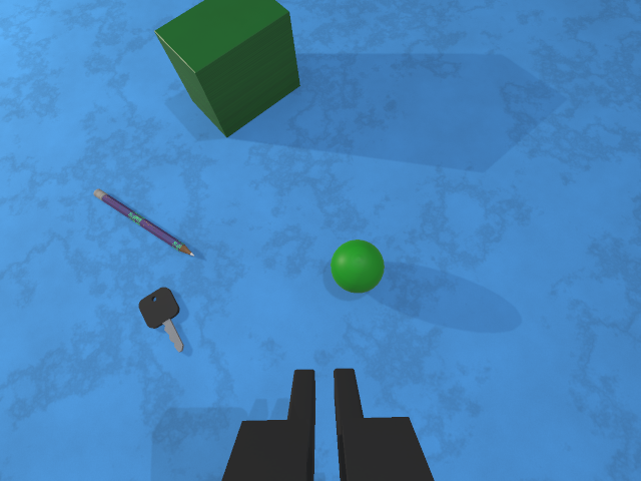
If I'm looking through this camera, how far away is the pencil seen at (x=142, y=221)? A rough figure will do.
The pencil seen at (x=142, y=221) is at a depth of 30 cm.
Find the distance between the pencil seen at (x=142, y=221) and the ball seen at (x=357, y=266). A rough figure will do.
Straight-line distance, the pencil seen at (x=142, y=221) to the ball seen at (x=357, y=266): 19 cm.
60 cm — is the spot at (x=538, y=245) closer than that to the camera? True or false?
true
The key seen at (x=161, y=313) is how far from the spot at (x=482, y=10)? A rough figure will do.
The direct distance between the spot at (x=482, y=10) and the key seen at (x=161, y=313) works out to 43 cm.
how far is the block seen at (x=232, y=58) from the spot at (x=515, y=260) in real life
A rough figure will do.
The Euclidean distance from the spot at (x=515, y=260) to the block seen at (x=232, y=58) measures 27 cm.
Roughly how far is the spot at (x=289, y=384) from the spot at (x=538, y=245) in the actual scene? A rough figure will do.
The segment joining the spot at (x=289, y=384) and the spot at (x=538, y=245) has a length of 22 cm.
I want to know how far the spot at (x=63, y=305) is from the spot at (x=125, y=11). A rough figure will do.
Going straight from the spot at (x=63, y=305) to the spot at (x=125, y=11) covers 33 cm.
